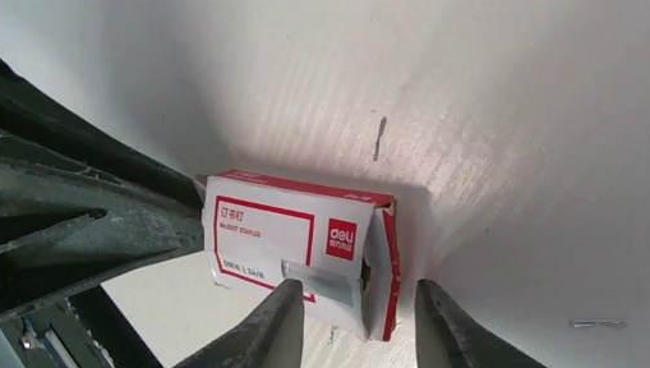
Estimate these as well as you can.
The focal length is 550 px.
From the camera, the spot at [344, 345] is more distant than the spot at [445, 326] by 3 inches.
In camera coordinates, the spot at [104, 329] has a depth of 12 inches.
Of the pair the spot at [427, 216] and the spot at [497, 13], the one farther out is the spot at [427, 216].
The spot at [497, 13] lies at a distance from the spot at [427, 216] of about 2 inches.
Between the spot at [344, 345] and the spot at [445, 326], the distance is 3 inches.
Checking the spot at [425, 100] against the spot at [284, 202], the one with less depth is the spot at [425, 100].
